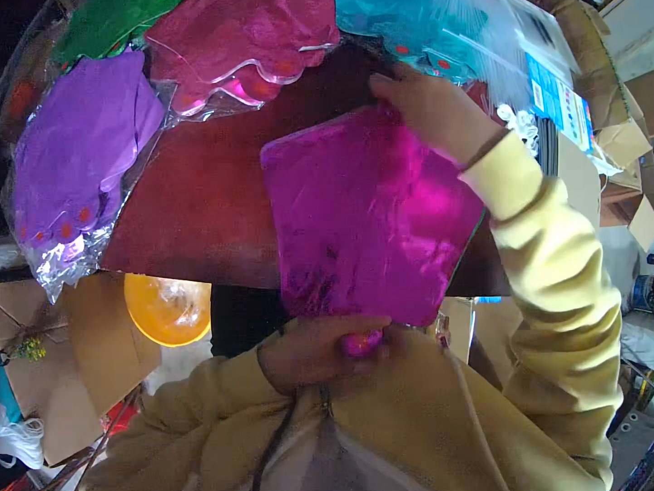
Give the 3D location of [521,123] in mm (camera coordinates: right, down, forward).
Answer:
(271, -173, 294)

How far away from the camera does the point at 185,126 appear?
252 mm

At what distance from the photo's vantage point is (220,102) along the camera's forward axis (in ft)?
0.824

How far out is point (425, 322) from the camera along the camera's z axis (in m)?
0.273

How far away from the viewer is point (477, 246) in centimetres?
28.7

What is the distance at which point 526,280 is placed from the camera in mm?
184

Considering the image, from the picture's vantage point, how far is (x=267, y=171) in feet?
0.850

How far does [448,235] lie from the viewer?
0.927ft

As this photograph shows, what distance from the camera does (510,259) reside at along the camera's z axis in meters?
0.204

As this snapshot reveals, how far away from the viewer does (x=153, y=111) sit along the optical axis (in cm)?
23.3
